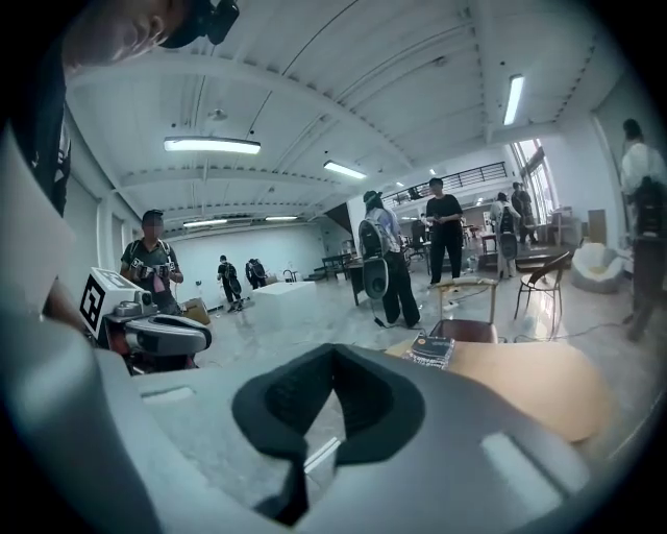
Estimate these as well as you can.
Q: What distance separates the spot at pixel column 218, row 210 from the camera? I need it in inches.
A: 138.9in from the camera.
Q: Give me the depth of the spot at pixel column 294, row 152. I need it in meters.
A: Somewhere near 2.398m.
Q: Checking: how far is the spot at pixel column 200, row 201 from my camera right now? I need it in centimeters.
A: I'd say 294.7cm.
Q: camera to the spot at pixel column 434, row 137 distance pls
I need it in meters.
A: It's about 2.305m away.
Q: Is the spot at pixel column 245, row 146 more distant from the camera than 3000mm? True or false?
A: false
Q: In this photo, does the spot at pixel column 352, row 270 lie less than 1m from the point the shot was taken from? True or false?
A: false
